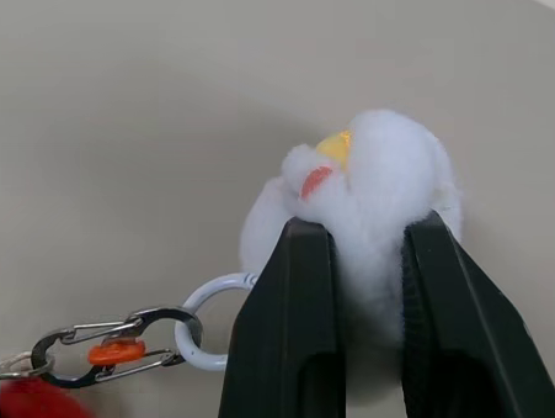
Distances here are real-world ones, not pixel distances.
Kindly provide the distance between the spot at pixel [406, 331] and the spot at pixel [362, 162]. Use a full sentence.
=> A straight line from the spot at pixel [406, 331] to the spot at pixel [362, 162] would be 2.8 centimetres long.
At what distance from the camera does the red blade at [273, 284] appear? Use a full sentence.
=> This photo doesn't show any red blade.
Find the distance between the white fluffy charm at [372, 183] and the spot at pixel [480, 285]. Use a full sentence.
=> Measured point to point, the white fluffy charm at [372, 183] and the spot at pixel [480, 285] are 2.3 centimetres apart.
